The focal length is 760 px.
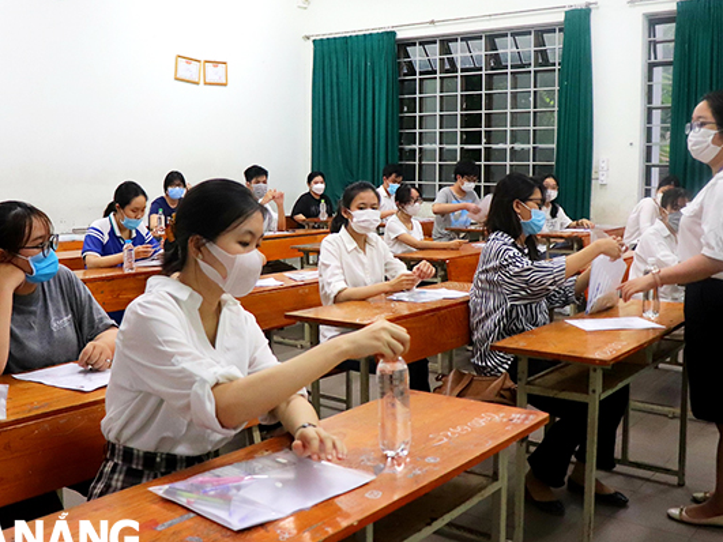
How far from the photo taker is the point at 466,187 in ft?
22.2

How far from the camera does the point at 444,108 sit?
8.42 metres

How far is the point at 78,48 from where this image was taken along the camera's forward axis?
712 cm

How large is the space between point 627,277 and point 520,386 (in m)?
2.73

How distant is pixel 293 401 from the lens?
1587 mm

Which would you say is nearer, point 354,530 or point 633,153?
point 354,530

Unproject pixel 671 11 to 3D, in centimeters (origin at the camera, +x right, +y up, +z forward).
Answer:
(279, 233, 675)

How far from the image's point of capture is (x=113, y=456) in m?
1.57

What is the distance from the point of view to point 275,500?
125 cm

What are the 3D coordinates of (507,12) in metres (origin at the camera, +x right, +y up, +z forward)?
(1.48, 2.62, 7.67)

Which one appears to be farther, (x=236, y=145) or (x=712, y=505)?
(x=236, y=145)

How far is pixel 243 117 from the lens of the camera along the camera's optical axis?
8.69 metres

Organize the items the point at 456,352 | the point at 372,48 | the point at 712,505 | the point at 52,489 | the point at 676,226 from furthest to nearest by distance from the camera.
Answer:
the point at 372,48 → the point at 456,352 → the point at 676,226 → the point at 712,505 → the point at 52,489

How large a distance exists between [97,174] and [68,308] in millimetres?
5307

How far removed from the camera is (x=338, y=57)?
891cm

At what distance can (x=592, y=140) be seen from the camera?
286 inches

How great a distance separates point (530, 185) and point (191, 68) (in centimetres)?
604

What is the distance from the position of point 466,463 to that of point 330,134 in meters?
7.87

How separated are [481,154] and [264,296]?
16.4 feet

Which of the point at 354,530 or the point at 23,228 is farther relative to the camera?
the point at 23,228

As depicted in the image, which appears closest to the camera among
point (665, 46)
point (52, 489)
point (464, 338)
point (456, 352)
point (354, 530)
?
point (354, 530)

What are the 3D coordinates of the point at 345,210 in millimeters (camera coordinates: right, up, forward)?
(-76, 283, 3548)

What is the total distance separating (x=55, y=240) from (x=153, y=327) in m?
1.04
